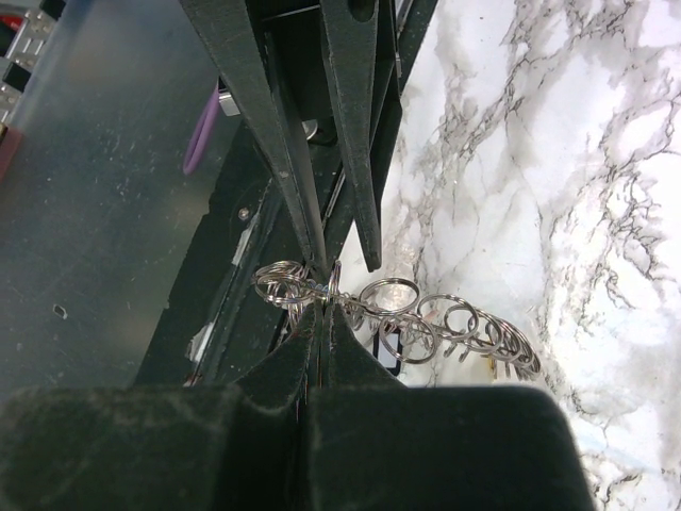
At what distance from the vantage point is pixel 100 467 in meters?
0.031

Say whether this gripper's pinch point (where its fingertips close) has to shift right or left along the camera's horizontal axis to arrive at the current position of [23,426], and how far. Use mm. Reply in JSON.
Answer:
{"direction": "left", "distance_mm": 19}

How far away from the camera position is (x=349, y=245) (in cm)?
36.5

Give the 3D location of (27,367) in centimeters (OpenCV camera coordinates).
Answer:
(-34.6, 12.0, 45.2)

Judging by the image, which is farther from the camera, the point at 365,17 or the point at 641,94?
the point at 641,94

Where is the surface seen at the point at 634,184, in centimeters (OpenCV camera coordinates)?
(21.3, -5.3, 30.1)

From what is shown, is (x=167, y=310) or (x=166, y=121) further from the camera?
(x=166, y=121)

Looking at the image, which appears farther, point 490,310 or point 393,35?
point 490,310

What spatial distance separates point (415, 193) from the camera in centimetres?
35.5

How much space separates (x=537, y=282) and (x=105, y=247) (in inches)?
17.03

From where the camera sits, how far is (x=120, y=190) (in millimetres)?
470

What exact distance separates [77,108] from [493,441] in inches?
25.49

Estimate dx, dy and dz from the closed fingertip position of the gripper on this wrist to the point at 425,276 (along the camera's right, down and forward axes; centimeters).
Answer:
(7.2, -0.5, 18.7)

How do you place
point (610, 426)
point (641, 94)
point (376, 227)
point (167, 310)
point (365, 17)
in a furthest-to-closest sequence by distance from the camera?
point (167, 310) > point (641, 94) > point (610, 426) > point (376, 227) > point (365, 17)

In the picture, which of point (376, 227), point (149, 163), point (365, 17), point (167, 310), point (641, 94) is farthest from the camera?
point (149, 163)

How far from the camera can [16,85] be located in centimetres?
57.2

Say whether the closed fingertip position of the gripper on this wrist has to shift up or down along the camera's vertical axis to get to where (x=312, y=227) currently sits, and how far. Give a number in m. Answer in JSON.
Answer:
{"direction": "up", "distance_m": 0.030}

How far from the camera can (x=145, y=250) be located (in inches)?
17.18

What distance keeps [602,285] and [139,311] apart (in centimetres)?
41.0

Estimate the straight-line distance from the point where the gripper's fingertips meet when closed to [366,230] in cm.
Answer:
3.4

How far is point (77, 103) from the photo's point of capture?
0.534 meters

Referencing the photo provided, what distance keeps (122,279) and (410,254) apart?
303mm

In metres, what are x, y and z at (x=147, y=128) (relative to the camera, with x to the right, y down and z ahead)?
(-0.227, -0.150, 0.480)

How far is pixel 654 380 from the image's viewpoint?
0.270 metres

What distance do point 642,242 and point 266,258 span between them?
29.8 cm

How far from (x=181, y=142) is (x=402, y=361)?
333mm

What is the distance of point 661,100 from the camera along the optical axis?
12.17 inches
